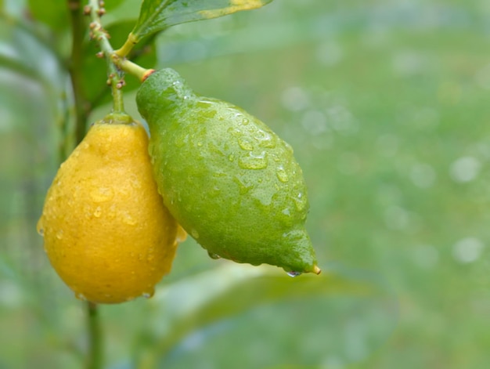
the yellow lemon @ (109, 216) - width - 1.8 inches
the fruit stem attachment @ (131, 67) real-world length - 0.6 inches
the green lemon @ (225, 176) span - 3.2 inches
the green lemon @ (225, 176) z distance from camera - 12.2 inches
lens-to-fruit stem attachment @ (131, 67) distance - 13.1 inches
